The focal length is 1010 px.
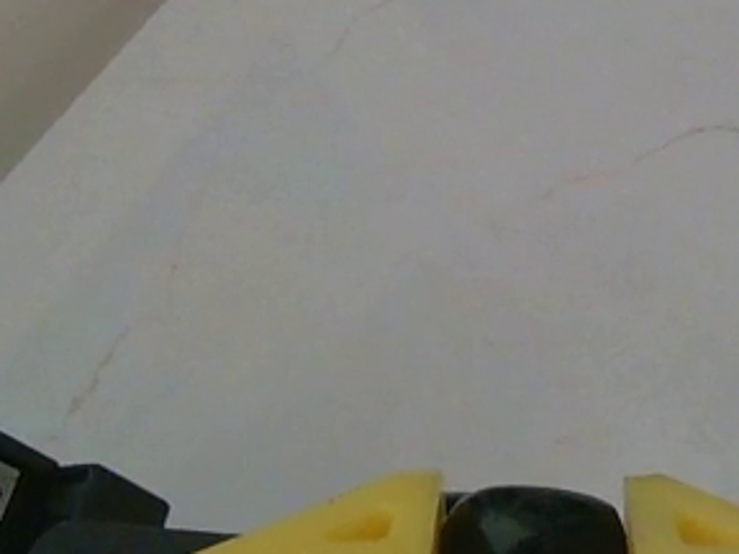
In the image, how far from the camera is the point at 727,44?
0.378 meters

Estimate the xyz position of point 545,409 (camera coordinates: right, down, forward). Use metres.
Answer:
(0.059, 0.044, 0.338)

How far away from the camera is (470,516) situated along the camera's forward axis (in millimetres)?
82

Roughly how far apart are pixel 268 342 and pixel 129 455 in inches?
2.84

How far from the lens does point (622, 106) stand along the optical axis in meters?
0.391

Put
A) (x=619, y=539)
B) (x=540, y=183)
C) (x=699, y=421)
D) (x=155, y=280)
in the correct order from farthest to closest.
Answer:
(x=155, y=280) → (x=540, y=183) → (x=699, y=421) → (x=619, y=539)

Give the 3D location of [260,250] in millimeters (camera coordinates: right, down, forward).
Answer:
(-47, -13, 463)

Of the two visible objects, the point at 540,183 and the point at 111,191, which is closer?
the point at 540,183

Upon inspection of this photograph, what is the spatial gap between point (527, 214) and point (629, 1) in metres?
0.114

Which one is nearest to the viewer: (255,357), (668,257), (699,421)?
(699,421)

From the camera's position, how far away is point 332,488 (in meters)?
0.370

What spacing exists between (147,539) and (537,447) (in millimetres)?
210

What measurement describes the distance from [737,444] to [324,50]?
0.316 meters

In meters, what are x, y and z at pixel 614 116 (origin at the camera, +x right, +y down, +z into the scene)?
(0.098, -0.064, 0.391)

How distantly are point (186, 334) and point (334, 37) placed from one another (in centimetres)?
17.4

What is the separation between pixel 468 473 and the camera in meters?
0.342

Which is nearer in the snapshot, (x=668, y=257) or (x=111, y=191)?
(x=668, y=257)

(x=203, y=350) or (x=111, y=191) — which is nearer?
(x=203, y=350)

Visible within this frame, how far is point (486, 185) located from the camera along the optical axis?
40.9cm

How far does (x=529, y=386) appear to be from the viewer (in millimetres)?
346

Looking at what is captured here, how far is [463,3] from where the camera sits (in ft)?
1.589

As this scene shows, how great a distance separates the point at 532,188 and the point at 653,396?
0.357ft

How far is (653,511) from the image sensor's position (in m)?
0.082
